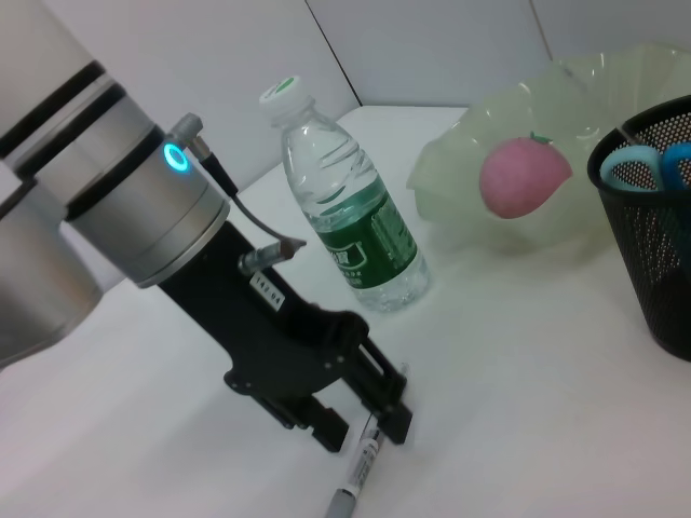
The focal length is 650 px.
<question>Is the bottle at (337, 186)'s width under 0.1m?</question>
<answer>Yes.</answer>
